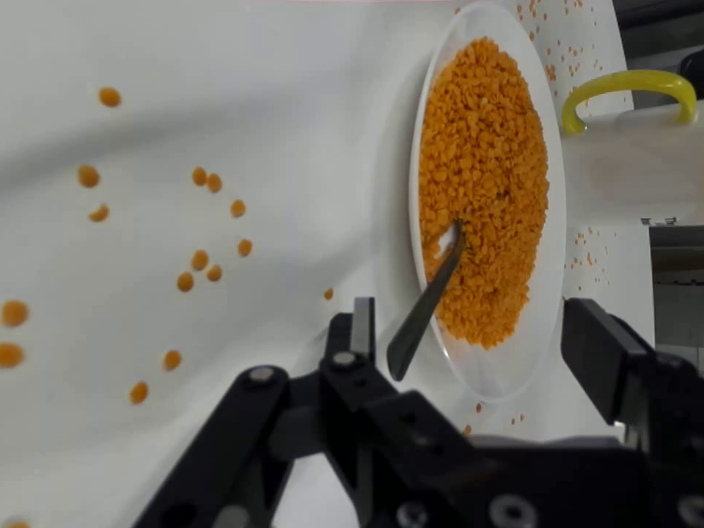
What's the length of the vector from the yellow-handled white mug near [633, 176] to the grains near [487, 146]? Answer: 15.5 cm
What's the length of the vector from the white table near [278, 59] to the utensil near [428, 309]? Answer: 9.3 cm
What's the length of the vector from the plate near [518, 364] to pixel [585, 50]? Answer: 30.8 cm
